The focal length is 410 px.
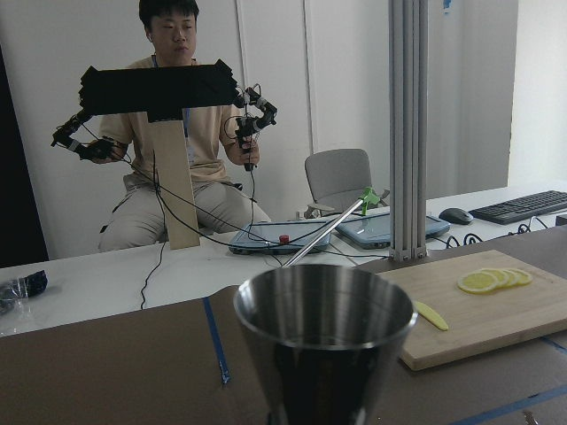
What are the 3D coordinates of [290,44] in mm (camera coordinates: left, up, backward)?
(-39, 1065, -2577)

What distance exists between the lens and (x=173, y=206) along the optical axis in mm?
1266

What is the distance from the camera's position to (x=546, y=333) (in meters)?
0.531

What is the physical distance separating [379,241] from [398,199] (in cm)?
41.2

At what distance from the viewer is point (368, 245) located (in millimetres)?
1163

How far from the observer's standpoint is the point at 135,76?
1152 mm

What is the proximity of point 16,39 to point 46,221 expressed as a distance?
0.983 meters

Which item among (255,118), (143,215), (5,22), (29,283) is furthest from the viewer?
(5,22)

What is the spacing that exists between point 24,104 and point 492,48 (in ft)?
8.653

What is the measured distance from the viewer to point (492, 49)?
2.390m

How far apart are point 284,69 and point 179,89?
1.548 metres

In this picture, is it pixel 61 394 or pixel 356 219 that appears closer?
pixel 61 394

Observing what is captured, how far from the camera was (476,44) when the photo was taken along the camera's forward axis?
2469 millimetres

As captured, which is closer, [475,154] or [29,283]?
[29,283]

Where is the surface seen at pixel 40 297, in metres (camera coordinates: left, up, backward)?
(0.608, -0.208, -1.025)

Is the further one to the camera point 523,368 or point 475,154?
point 475,154

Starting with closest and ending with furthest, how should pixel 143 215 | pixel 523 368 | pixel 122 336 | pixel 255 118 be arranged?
pixel 523 368
pixel 122 336
pixel 255 118
pixel 143 215

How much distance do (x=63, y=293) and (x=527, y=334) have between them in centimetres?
101.5

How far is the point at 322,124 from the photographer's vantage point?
2.760 meters

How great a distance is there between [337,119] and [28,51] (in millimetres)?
1834

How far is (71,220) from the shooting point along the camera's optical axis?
7.881 feet

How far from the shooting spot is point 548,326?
531 millimetres

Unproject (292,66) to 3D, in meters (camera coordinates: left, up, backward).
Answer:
(-0.056, 0.939, -2.614)
